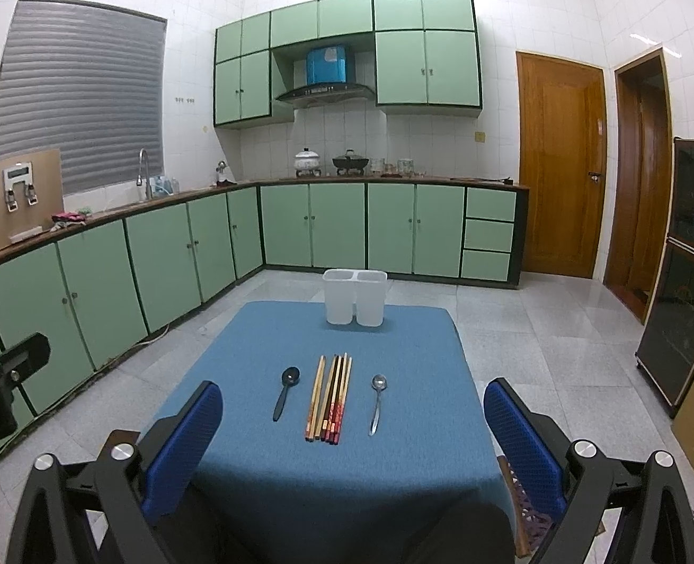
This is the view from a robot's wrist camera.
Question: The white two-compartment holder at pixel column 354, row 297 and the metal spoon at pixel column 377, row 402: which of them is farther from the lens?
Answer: the white two-compartment holder

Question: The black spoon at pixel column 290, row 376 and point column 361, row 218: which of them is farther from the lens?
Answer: point column 361, row 218

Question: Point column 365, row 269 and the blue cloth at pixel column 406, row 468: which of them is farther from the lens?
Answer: point column 365, row 269

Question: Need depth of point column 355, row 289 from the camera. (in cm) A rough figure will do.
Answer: approx. 77 cm

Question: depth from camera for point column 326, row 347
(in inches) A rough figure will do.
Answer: approx. 28 in

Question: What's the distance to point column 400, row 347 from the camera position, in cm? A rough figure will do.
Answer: approx. 71 cm

